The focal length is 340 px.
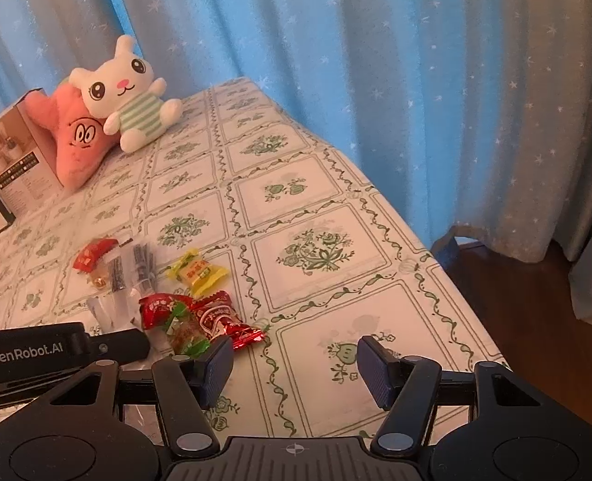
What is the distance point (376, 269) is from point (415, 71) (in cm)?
63.2

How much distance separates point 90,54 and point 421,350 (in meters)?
0.760

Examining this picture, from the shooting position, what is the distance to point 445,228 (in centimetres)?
108.1

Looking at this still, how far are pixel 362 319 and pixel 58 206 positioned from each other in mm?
500

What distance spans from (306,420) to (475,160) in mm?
962

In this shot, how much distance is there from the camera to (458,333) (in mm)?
173

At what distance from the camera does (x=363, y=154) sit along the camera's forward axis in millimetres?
855

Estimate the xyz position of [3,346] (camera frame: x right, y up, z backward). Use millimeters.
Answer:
(-105, -36, -85)

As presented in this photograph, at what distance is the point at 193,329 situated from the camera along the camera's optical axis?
0.676 ft

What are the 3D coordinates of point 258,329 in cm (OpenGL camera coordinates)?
(-2.3, -5.4, -20.4)

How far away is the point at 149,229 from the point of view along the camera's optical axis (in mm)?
325

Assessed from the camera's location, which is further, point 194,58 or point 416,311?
point 194,58

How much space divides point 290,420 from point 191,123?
0.482 metres

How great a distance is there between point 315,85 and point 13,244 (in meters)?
0.691

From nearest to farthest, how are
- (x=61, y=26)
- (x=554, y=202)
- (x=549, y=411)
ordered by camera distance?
(x=549, y=411) → (x=61, y=26) → (x=554, y=202)

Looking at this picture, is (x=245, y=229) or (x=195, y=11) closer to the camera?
(x=245, y=229)

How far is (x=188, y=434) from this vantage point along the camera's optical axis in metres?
0.057

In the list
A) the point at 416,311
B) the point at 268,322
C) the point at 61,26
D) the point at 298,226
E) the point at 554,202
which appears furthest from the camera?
the point at 554,202

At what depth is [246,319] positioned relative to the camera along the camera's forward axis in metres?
0.220

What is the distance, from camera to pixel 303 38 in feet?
2.150

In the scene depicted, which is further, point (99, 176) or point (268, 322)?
point (99, 176)

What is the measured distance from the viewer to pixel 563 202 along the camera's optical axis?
2.759ft

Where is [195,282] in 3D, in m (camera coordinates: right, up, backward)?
(-0.072, -0.030, -0.240)
